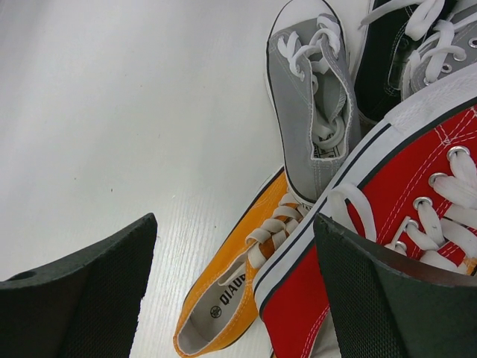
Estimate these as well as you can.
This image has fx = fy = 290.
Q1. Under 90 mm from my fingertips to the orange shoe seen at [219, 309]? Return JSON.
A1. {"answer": false}

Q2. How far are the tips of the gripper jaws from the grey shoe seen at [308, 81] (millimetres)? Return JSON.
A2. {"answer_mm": 146}

